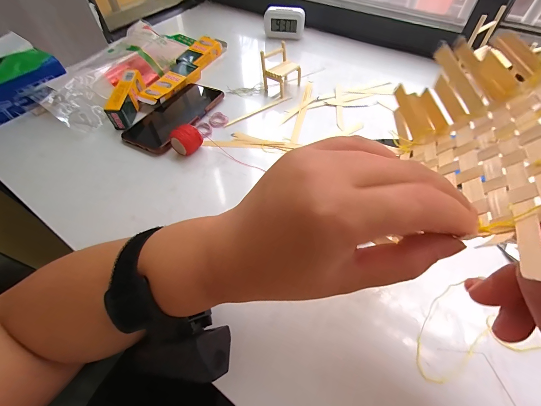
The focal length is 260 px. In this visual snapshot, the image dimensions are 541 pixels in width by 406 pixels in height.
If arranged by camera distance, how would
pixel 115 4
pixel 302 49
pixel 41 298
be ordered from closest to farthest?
pixel 41 298, pixel 302 49, pixel 115 4

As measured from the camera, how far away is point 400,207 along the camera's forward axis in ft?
0.329

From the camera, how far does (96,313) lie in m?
0.212

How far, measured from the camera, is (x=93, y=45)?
1.839 ft

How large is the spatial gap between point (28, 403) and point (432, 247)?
1.006ft

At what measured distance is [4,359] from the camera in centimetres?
19.0

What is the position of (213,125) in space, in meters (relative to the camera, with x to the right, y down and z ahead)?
(-0.087, -0.118, 0.398)

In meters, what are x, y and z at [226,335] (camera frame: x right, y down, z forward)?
(-0.032, 0.097, 0.191)

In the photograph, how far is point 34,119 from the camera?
40.6 cm

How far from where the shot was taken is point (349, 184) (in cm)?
10.7

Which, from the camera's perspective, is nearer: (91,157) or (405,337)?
(405,337)

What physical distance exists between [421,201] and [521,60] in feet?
0.480

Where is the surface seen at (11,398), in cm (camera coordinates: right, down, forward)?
(-19.1, 14.5, 19.3)

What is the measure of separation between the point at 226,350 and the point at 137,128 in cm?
36.0

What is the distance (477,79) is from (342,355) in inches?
9.21

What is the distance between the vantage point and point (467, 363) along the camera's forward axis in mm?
213

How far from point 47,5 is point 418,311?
75.2cm

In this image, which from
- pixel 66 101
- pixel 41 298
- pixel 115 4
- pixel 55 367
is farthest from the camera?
pixel 115 4

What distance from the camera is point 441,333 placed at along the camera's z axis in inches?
9.02

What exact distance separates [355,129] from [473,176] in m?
0.252

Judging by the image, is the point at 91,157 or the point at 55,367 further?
the point at 91,157

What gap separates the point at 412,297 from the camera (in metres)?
0.249

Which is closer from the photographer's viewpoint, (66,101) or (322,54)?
(66,101)
